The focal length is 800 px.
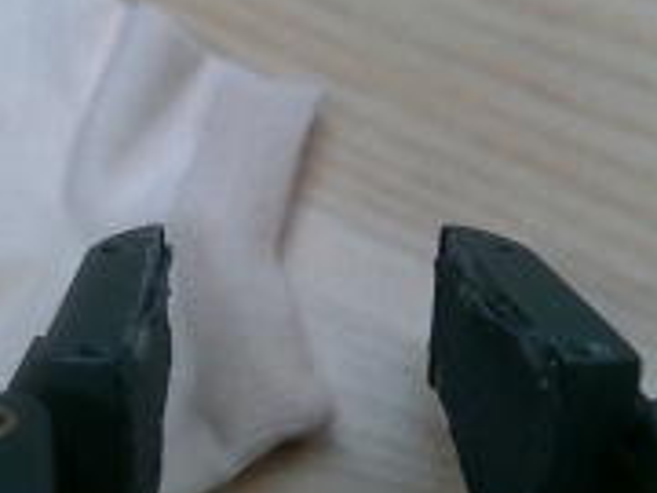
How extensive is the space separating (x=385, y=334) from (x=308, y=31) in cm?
6.2

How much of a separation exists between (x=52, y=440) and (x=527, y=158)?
98mm

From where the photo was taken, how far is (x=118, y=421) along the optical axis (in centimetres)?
6.8

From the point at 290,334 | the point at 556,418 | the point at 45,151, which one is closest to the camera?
the point at 556,418

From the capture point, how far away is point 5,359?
113 millimetres

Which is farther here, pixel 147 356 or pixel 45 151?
pixel 45 151

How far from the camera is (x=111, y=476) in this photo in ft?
0.225

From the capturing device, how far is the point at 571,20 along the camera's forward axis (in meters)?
0.151

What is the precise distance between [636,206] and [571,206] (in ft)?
0.033

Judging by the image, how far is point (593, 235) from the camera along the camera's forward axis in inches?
5.19

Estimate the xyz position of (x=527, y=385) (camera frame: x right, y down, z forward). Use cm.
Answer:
(1.8, 1.3, 7.5)

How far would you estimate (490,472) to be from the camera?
84mm

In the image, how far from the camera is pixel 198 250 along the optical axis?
0.375 ft

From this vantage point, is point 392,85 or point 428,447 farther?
point 392,85

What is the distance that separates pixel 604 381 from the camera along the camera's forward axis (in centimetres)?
7.1

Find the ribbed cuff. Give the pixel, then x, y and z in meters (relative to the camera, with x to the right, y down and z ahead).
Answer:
[242,264], at (-0.013, 0.003, 0.114)

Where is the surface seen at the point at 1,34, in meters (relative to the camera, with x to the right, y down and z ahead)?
(-0.065, -0.042, 0.150)

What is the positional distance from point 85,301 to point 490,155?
8.3 cm
